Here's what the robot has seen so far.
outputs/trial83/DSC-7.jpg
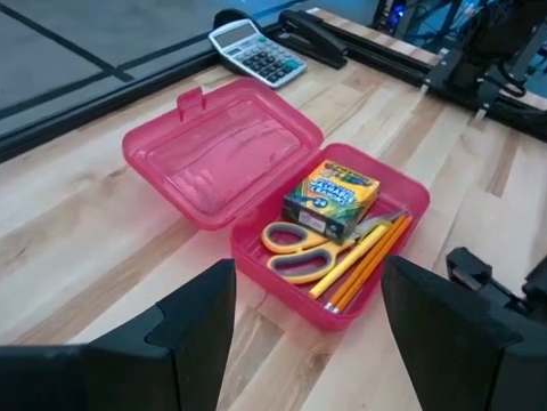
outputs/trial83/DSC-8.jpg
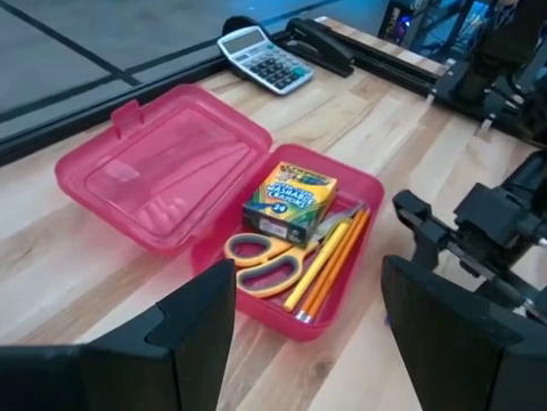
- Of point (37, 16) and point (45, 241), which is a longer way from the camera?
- Of point (37, 16) and point (45, 241), the camera is farther from point (37, 16).
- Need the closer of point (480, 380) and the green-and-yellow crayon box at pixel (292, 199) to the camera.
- Between point (480, 380) and the green-and-yellow crayon box at pixel (292, 199), the one more in the foreground is point (480, 380).
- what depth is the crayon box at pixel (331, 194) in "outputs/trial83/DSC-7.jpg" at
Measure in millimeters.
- The depth at the crayon box at pixel (331, 194) in "outputs/trial83/DSC-7.jpg" is 395 millimeters.
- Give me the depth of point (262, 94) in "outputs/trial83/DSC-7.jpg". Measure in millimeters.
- Point (262, 94) in "outputs/trial83/DSC-7.jpg" sits 485 millimeters from the camera.
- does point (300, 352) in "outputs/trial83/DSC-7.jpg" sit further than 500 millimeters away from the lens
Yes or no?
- No.
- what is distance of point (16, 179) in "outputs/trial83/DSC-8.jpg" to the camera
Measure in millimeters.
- From the look of it, point (16, 179) in "outputs/trial83/DSC-8.jpg" is 398 millimeters from the camera.
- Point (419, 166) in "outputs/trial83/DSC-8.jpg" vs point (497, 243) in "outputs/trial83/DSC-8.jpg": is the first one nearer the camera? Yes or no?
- No.
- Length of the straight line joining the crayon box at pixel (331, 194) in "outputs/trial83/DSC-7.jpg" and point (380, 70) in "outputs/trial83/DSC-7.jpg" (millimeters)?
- A straight line from the crayon box at pixel (331, 194) in "outputs/trial83/DSC-7.jpg" to point (380, 70) in "outputs/trial83/DSC-7.jpg" would be 439 millimeters long.
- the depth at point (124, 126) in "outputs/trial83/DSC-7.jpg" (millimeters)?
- Point (124, 126) in "outputs/trial83/DSC-7.jpg" is at a depth of 486 millimeters.
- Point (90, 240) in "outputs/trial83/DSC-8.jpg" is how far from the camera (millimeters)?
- Point (90, 240) in "outputs/trial83/DSC-8.jpg" is at a depth of 359 millimeters.
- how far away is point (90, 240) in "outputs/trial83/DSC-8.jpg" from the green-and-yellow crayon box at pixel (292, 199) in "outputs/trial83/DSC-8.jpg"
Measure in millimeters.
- Between the green-and-yellow crayon box at pixel (292, 199) in "outputs/trial83/DSC-8.jpg" and point (90, 240) in "outputs/trial83/DSC-8.jpg", the distance is 205 millimeters.
